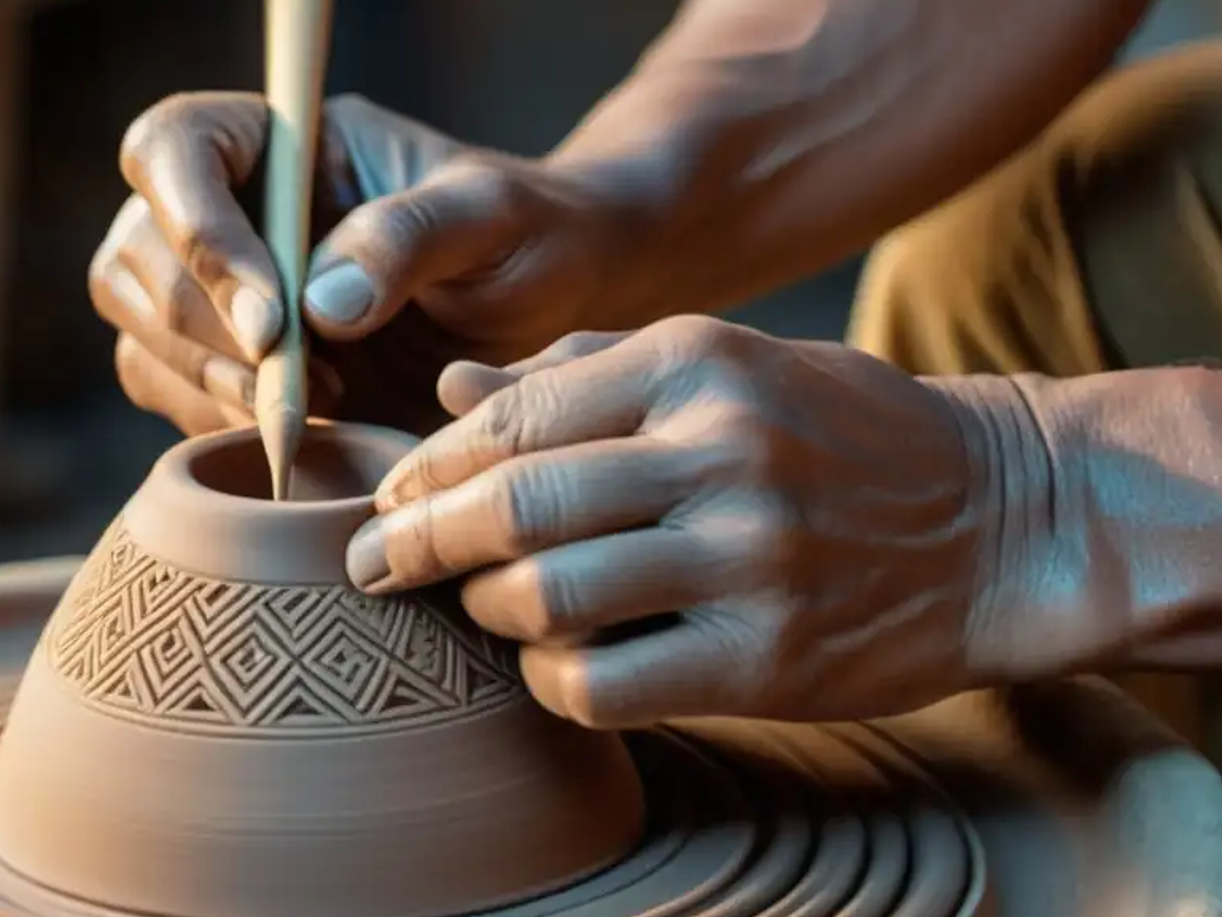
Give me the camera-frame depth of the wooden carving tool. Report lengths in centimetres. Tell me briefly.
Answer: The wooden carving tool sits about 105.6 centimetres away.
